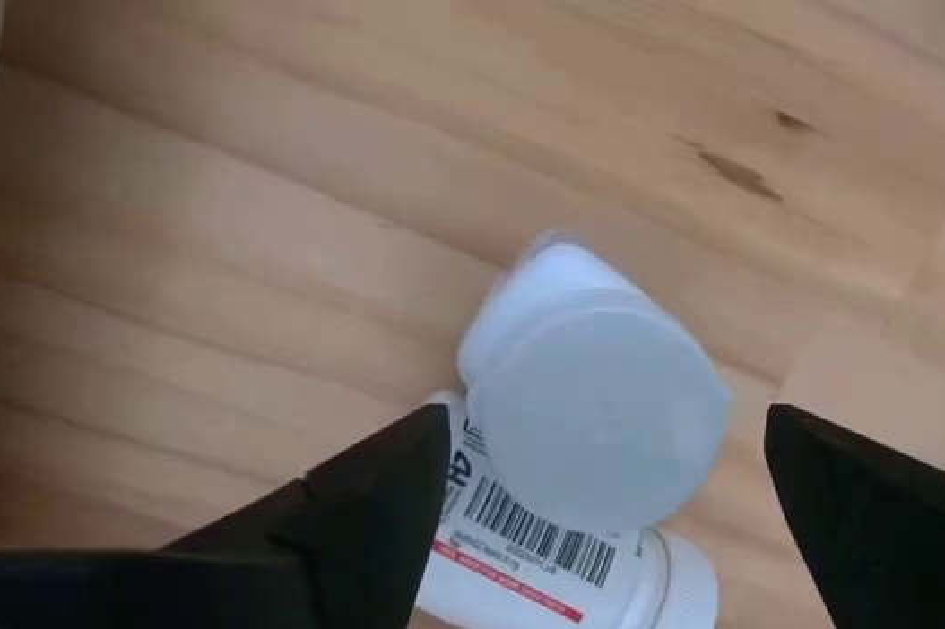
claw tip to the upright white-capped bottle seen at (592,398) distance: 1.4 cm
